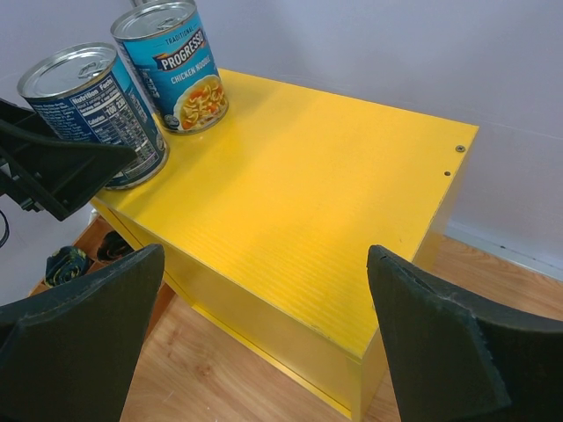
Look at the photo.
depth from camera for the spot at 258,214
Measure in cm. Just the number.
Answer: 29.5
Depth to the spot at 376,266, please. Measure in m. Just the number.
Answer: 0.137
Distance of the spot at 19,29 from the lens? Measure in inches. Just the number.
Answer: 22.5
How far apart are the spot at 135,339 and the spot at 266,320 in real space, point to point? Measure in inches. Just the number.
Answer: 7.9
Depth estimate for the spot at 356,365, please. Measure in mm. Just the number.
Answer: 222
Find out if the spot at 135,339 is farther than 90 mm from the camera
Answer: yes
